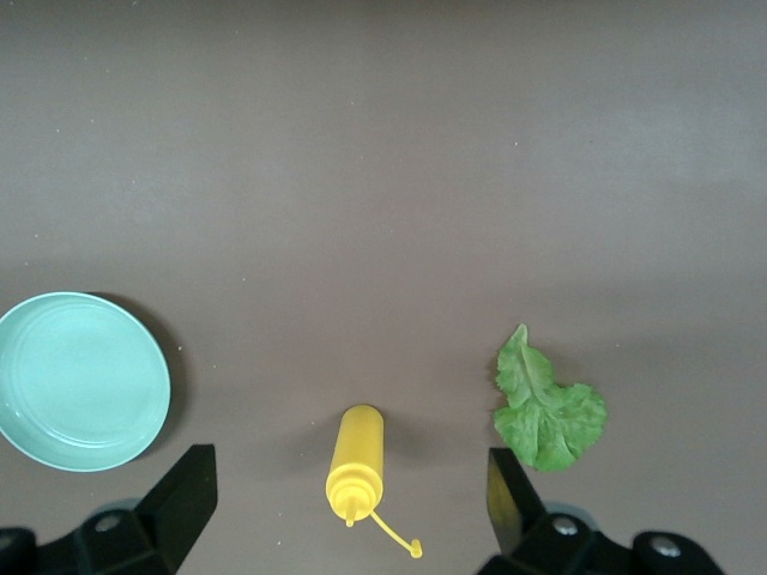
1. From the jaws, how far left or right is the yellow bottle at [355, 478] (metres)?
Left 0.012 metres.
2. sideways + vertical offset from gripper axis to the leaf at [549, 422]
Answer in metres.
Right 0.193 metres, down 0.126 metres.
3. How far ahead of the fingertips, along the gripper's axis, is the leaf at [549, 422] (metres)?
0.330 metres.
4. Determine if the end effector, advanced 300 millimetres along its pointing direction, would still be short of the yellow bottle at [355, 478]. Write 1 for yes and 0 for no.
0
